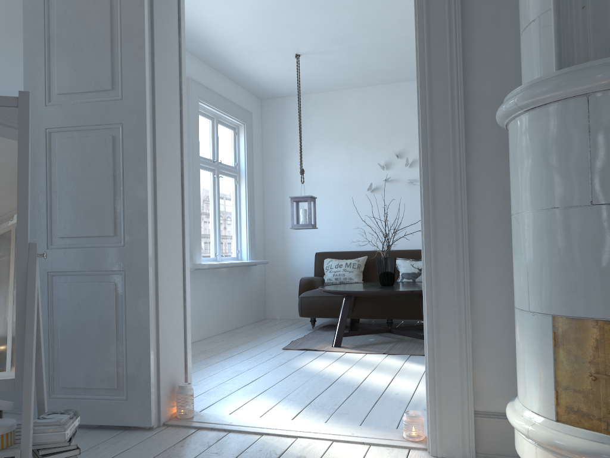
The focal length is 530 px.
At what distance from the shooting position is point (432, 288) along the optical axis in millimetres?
2146

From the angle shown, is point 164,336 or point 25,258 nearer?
point 25,258

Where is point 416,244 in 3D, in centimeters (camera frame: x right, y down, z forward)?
(129, 6, 614)

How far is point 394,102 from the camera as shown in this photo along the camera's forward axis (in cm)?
625

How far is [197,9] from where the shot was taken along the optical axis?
4259 mm

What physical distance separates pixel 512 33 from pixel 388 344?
3105 mm

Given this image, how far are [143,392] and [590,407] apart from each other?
1910mm

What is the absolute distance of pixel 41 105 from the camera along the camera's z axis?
2.66 m

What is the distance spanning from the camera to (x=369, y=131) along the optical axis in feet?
20.8

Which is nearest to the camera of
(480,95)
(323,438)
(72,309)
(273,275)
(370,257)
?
(480,95)

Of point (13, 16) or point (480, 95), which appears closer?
point (480, 95)

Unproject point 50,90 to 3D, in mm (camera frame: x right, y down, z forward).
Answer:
(-1279, -746, 2659)

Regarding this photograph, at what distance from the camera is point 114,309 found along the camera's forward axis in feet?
8.42

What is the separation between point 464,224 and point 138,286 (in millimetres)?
1531

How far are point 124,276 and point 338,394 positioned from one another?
1397 millimetres

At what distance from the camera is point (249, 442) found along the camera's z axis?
2347 mm

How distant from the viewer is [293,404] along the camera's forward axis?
2909 mm

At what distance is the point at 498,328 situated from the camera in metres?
2.11

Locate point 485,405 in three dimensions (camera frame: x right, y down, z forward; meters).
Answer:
(0.73, 0.67, 2.12)

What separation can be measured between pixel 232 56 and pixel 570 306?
4.55 m

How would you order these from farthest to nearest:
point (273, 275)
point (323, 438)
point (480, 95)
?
point (273, 275), point (323, 438), point (480, 95)

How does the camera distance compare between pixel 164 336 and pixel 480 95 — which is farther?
pixel 164 336

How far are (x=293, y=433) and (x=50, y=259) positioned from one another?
4.80 ft
